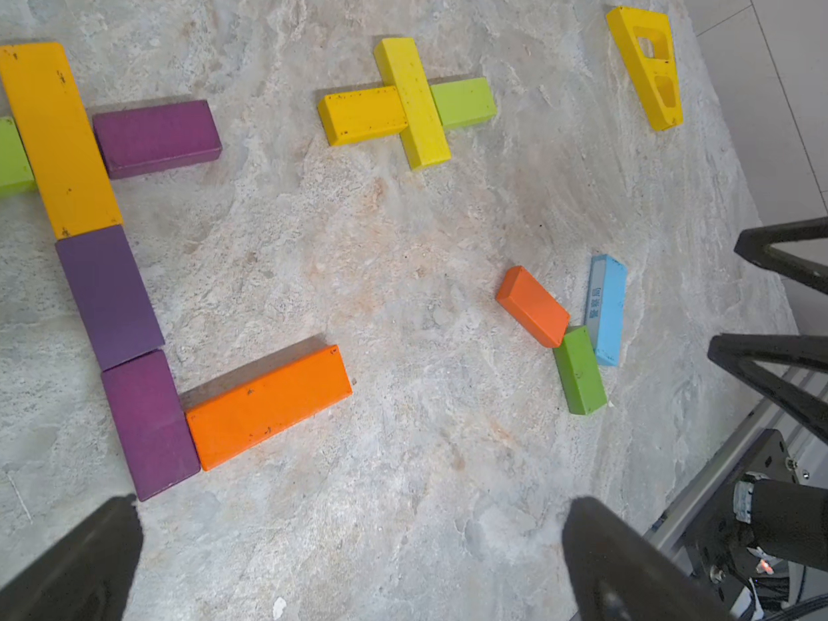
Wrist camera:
Euclidean distance to the yellow-orange block at pixel (46,103) from fingertips (metres) ... 0.22
the purple side block at pixel (156,136) in-plane TCP correction (metres; count right and up as positive) ... [-0.10, +0.04]
the purple side block at pixel (156,136) camera range (metres) ... 0.23
L/R offset from the gripper to the light blue block at pixel (605,300) (metres; positive means right) ... +0.21
the orange block at pixel (259,409) side relative to gripper (left/right) ... left
jaw tips to the orange block at pixel (259,409) forward along the gripper's pointing direction (metres) ... 0.11
